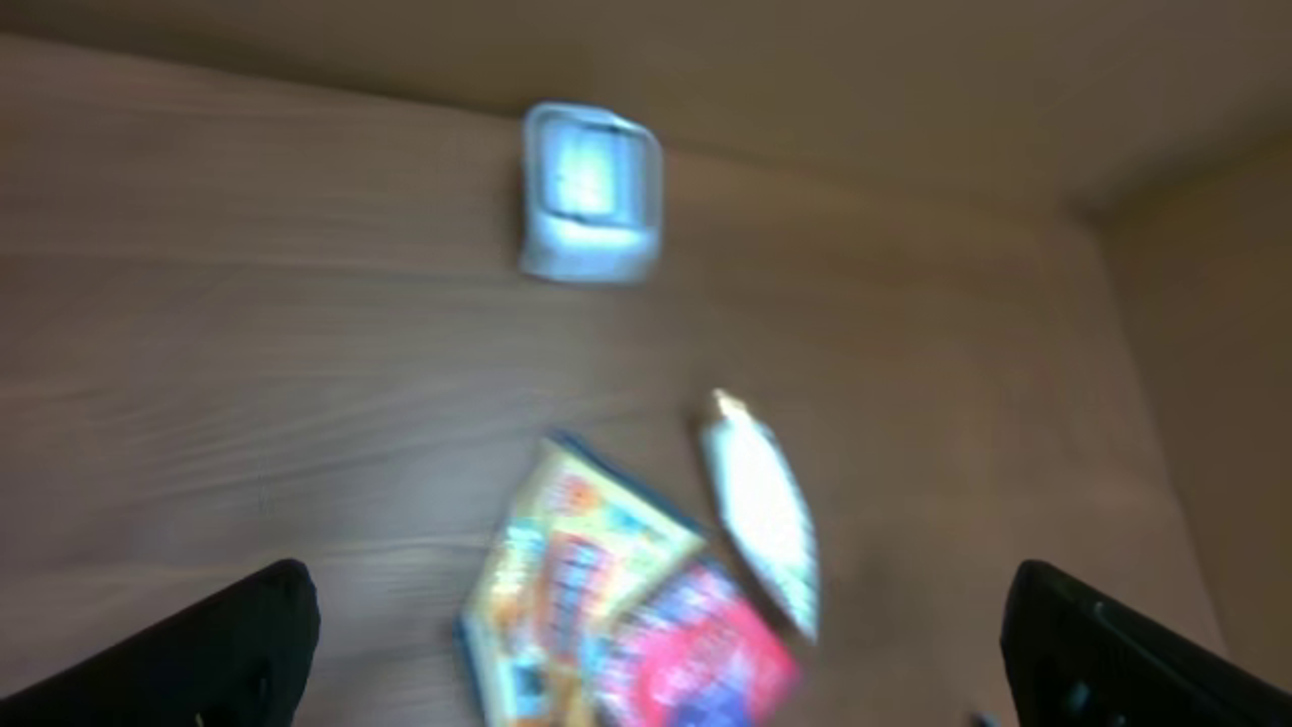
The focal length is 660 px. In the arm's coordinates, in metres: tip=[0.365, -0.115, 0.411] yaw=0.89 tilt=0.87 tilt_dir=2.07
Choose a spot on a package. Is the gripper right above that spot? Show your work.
Package: at (594, 544)
Going straight down, the gripper lands at: (395, 588)
Error right in the picture ≈ 0.128 m
Error up in the picture ≈ 0.033 m
Picture right, in the arm's axes = (cos(yaw), sin(yaw)) = (cos(0.89), sin(0.89)) = (0.629, 0.777)
Picture up, in the arm's axes = (-sin(yaw), cos(yaw)) = (-0.777, 0.629)
Move = error right * picture right + error up * picture up = 0.128 * (0.629, 0.777) + 0.033 * (-0.777, 0.629) = (0.055, 0.120) m
New position = tip + move = (0.365, -0.115) + (0.055, 0.120) = (0.420, 0.005) m
Length of the move = sqrt(0.055^2 + 0.120^2) = 0.132 m
Lined up (within 0.02 m)? 0.132 >= 0.02, so no
